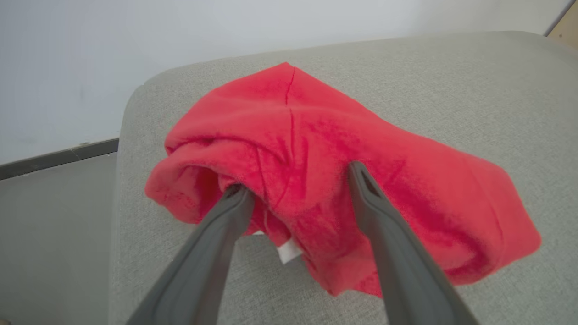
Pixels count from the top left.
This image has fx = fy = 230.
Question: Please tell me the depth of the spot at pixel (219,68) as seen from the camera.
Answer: Approximately 30.7 cm.

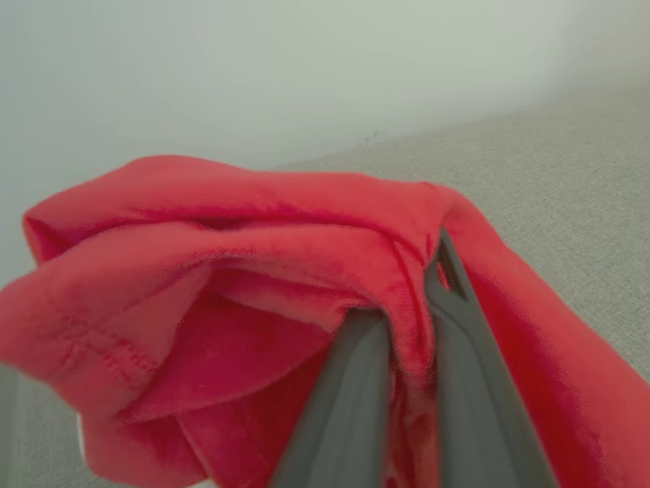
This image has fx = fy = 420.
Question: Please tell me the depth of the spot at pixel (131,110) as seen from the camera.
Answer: Approximately 58.4 cm.

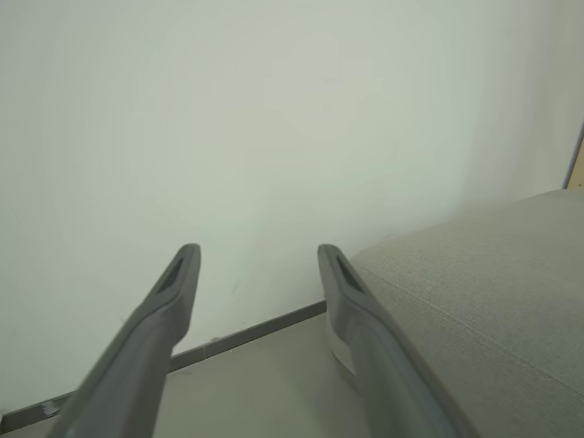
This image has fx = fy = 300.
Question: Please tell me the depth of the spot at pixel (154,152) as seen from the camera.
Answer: Approximately 59.1 cm.

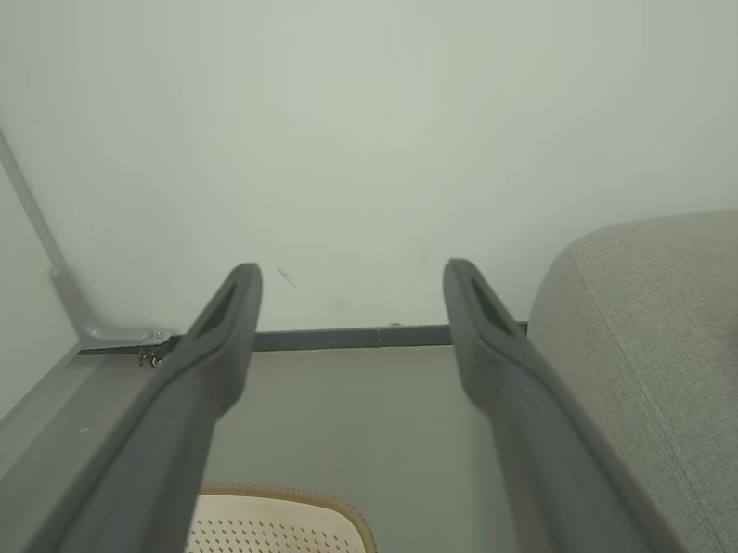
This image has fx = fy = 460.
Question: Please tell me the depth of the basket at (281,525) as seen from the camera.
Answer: Approximately 53.0 cm.

